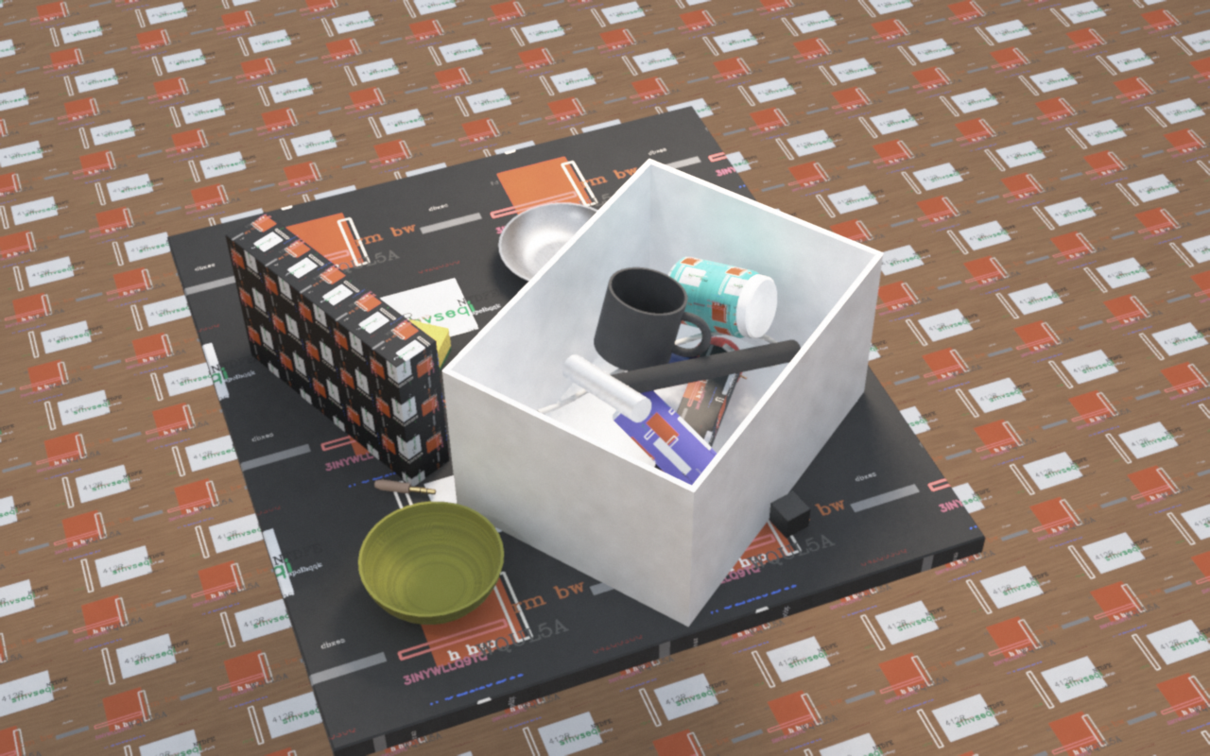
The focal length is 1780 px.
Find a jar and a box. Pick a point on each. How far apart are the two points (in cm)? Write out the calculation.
Jar: pixel (727, 297), depth ≈ 195.1 cm
Box: pixel (340, 348), depth ≈ 194.1 cm
Offset in the image plane ≈ 42.5 cm
Depth offset = 195.1 − 194.1 = 1.0 cm
Straight-line distance = √(offset in the image plane² + depth offset²) = √(42.5² + 1.0²) = 42.5 cm
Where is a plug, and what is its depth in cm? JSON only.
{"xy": [402, 487], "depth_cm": 199.1}
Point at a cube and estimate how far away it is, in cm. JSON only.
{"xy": [789, 514], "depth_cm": 193.3}
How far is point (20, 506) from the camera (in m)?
3.120
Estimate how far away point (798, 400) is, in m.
1.885
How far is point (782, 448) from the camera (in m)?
1.905
